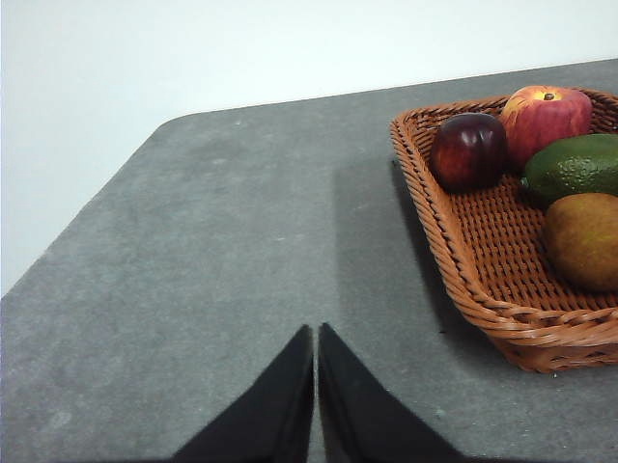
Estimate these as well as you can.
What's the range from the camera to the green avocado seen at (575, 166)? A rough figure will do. about 31cm
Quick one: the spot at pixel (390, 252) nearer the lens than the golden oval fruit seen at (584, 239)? no
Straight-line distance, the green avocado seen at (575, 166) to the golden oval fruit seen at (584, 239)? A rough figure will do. about 9cm
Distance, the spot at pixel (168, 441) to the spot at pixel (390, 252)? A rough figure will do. about 20cm
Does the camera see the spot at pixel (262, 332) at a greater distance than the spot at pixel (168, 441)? yes
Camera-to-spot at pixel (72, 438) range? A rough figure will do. about 24cm
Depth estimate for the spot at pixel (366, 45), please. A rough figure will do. about 66cm
